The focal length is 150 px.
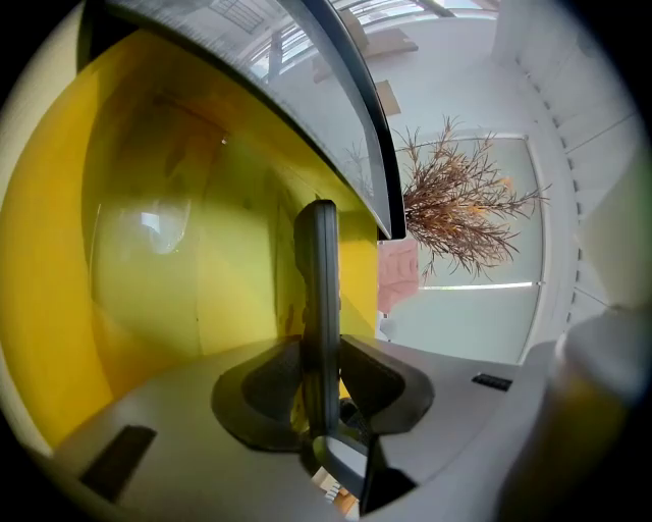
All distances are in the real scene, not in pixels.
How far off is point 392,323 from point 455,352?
101.2cm

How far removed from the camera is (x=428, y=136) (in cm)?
122.3

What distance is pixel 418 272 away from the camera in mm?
1599

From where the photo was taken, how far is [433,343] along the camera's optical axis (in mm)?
1694

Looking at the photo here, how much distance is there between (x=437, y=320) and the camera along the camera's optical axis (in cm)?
163.9

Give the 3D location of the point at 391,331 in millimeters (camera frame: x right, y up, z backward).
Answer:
(938, -951, -1908)

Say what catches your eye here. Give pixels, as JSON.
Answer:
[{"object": "remote control", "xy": [318, 307]}]

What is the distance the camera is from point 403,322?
1884 mm

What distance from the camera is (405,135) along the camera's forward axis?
1315 millimetres

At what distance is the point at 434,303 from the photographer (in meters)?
1.64

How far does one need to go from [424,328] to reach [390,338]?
0.48m

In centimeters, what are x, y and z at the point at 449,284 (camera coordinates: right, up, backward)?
(150.4, -26.8, -152.5)

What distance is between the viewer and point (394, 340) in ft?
6.52
